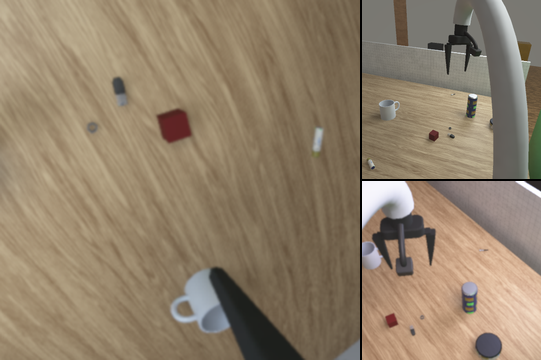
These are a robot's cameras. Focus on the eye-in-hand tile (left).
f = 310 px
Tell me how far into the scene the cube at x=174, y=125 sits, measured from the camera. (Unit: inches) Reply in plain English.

The cube at x=174, y=125 lies at roughly 15.2 in from the camera.

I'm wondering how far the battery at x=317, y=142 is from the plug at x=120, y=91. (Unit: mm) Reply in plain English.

distance from the plug at x=120, y=91 to the battery at x=317, y=142 is roughly 344 mm

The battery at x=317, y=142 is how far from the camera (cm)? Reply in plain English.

The battery at x=317, y=142 appears at a camera distance of 49.9 cm.

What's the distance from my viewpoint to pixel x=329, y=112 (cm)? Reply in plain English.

The distance between the lens and pixel x=329, y=112 is 50.2 cm.

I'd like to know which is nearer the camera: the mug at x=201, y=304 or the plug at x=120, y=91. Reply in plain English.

For the mug at x=201, y=304 versus the plug at x=120, y=91, closer to the camera is the plug.

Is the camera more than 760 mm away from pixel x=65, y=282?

no

